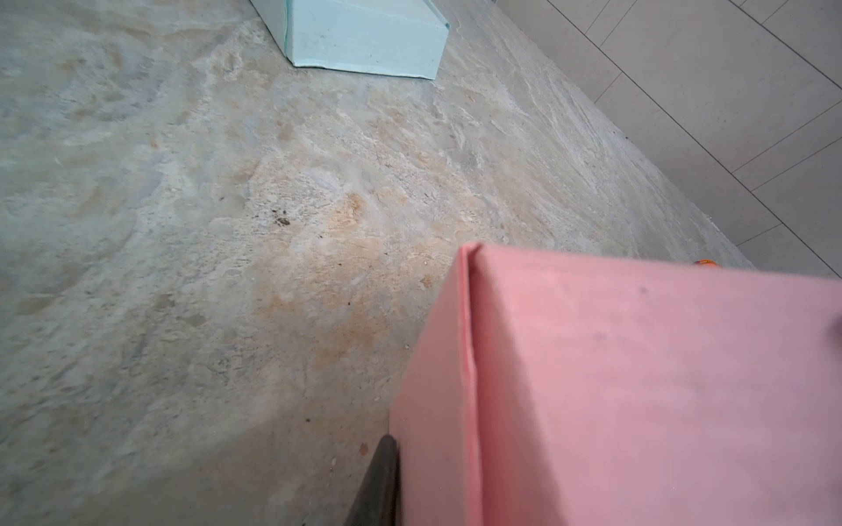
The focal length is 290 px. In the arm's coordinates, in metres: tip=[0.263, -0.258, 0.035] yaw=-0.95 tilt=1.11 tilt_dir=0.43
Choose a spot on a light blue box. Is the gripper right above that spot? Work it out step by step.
Light blue box: at (384, 37)
Spot straight below the gripper: (374, 461)
Offset right in the image ≈ -0.021 m (measured parallel to the ground, though from here the point appears right of the landing spot)
Offset up in the image ≈ 0.280 m
Image right, in the arm's axes = (cos(yaw), sin(yaw)) = (cos(-0.95), sin(-0.95)) = (0.582, -0.813)
Image up, in the arm's axes = (-sin(yaw), cos(yaw)) = (0.813, 0.582)
Move = offset right × image right + offset up × image up = -0.021 × (0.582, -0.813) + 0.280 × (0.813, 0.582) = (0.215, 0.180) m
Goal = tip + move = (0.263, -0.258) + (0.215, 0.180) = (0.478, -0.078) m
Distance to move = √(0.215² + 0.180²) = 0.280 m
Lined up (within 0.02 m)? 0.280 ≥ 0.02, so no
